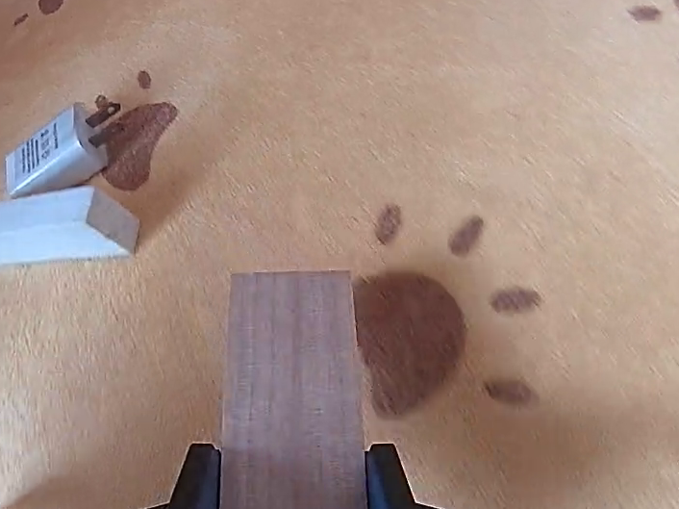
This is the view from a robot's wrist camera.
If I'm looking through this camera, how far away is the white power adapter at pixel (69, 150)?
Close to 22.3 cm.
